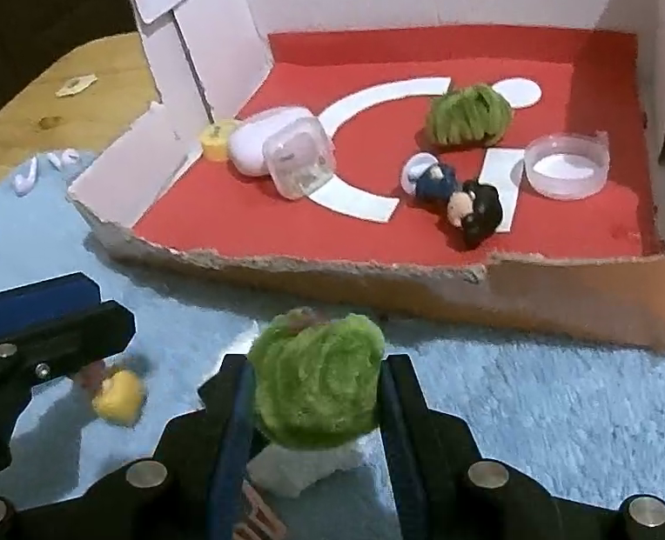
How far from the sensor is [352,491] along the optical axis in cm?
16.7

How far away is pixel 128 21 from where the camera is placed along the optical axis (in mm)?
1358

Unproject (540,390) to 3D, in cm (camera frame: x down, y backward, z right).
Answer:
(4.3, -17.4, 7.2)

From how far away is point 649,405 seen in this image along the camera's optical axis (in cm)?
15.8

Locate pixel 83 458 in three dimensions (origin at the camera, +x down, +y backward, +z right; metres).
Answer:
(0.079, -0.194, -0.101)

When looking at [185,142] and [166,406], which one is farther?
[185,142]

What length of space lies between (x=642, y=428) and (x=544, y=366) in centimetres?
4.3

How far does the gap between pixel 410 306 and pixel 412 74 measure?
7.74 inches

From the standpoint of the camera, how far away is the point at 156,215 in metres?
0.286

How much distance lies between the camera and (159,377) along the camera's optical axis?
216mm

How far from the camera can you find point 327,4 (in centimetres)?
33.2

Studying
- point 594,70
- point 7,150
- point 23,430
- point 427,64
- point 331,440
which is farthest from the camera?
point 7,150

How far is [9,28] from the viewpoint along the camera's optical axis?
1005 mm

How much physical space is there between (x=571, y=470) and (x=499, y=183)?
139 millimetres

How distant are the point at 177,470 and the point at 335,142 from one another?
0.797 ft

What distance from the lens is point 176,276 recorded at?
10.07 inches

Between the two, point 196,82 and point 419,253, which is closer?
point 419,253

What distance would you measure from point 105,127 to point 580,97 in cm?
35.9

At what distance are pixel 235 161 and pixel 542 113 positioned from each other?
0.562 ft

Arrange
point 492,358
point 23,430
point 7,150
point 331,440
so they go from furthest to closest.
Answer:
1. point 7,150
2. point 23,430
3. point 492,358
4. point 331,440

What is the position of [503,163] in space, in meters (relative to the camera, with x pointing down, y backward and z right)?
(-0.052, -0.254, 0.085)

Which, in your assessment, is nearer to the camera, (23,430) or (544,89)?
(23,430)

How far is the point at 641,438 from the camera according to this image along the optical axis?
151 mm
